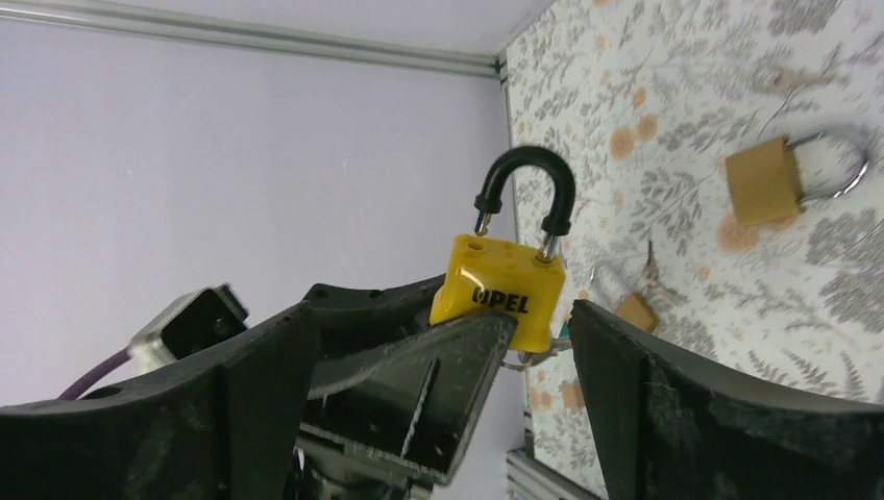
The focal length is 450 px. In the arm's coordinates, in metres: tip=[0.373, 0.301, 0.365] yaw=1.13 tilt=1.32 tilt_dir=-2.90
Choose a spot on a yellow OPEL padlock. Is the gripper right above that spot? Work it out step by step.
Yellow OPEL padlock: pixel (505, 276)
Spot straight below the gripper: (536, 304)
Offset right in the image ≈ -0.005 m
Offset up in the image ≈ 0.010 m
Image right, in the arm's axes = (cos(yaw), sin(yaw)) = (cos(1.13), sin(1.13)) = (0.427, 0.904)
Image up, in the arm's axes = (-sin(yaw), cos(yaw)) = (-0.904, 0.427)
Move = offset right · image right + offset up · image up = -0.005 · (0.427, 0.904) + 0.010 · (-0.904, 0.427) = (-0.011, 0.000) m
Target = tip + move = (0.373, 0.301) + (-0.011, 0.000) = (0.362, 0.301) m
Length of the move = √((-0.011)² + 0.000²) = 0.011 m
Lined up (within 0.02 m)? 0.011 < 0.02, so yes
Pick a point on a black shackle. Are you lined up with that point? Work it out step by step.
Black shackle: pixel (529, 155)
Spot straight below the gripper: (536, 304)
Offset right in the image ≈ 0.002 m
Offset up in the image ≈ 0.053 m
Image right, in the arm's axes = (cos(yaw), sin(yaw)) = (cos(1.13), sin(1.13)) = (0.427, 0.904)
Image up, in the arm's axes = (-sin(yaw), cos(yaw)) = (-0.904, 0.427)
Move = offset right · image right + offset up · image up = 0.002 · (0.427, 0.904) + 0.053 · (-0.904, 0.427) = (-0.047, 0.024) m
Target = tip + move = (0.373, 0.301) + (-0.047, 0.024) = (0.326, 0.325) m
Length of the move = √((-0.047)² + 0.024²) = 0.053 m
Lined up (within 0.02 m)? 0.053 ≥ 0.02, so no
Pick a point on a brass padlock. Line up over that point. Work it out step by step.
Brass padlock: pixel (768, 197)
Spot straight below the gripper: (536, 304)
Offset right in the image ≈ -0.110 m, after correcting for the viewing angle (in raw pixels, the point is right of the landing spot)
Offset up in the image ≈ 0.058 m
Image right, in the arm's axes = (cos(yaw), sin(yaw)) = (cos(1.13), sin(1.13)) = (0.427, 0.904)
Image up, in the arm's axes = (-sin(yaw), cos(yaw)) = (-0.904, 0.427)
Move = offset right · image right + offset up · image up = -0.110 · (0.427, 0.904) + 0.058 · (-0.904, 0.427) = (-0.099, -0.075) m
Target = tip + move = (0.373, 0.301) + (-0.099, -0.075) = (0.274, 0.226) m
Length of the move = √((-0.099)² + (-0.075)²) = 0.124 m
Lined up already (within 0.02 m)? 0.124 ≥ 0.02, so no
